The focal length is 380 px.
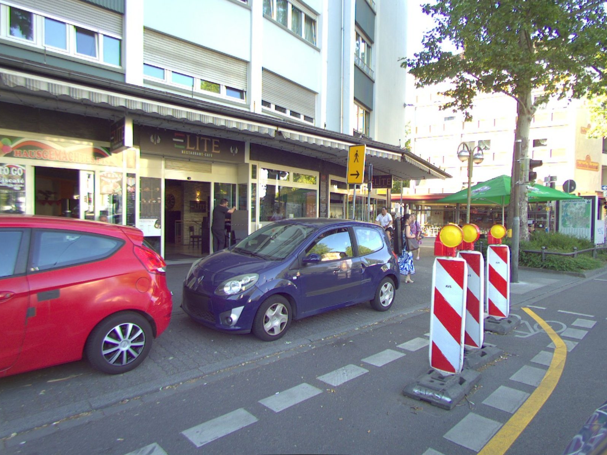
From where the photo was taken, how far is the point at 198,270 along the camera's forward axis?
501cm

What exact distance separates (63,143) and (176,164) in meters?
2.87

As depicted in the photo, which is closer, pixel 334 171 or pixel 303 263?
pixel 303 263

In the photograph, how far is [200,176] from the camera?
36.1 feet

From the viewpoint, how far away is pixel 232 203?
11776 mm

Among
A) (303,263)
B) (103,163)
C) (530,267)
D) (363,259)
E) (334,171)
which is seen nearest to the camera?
(303,263)

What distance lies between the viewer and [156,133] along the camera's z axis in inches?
370

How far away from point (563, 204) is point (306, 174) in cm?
1125

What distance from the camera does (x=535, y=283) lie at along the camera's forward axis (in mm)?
8696

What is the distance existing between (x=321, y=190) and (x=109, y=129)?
7.60 m

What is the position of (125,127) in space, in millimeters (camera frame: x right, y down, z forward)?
(-3586, -1945, 7574)

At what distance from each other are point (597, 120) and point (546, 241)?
20.9 m

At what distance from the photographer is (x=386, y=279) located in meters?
6.26

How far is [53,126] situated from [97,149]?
92 cm

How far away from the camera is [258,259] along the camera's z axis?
190 inches

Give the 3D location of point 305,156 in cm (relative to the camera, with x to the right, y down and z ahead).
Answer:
(8, -244, 1335)

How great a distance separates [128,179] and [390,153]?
791 centimetres

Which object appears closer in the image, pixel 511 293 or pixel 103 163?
pixel 511 293

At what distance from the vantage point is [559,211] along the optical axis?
1622 centimetres

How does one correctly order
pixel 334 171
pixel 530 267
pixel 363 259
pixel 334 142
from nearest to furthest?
pixel 363 259, pixel 334 142, pixel 530 267, pixel 334 171

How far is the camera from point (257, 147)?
448 inches

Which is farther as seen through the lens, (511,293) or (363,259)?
(511,293)

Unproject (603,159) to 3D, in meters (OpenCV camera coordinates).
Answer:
(24.77, -5.40, 30.97)
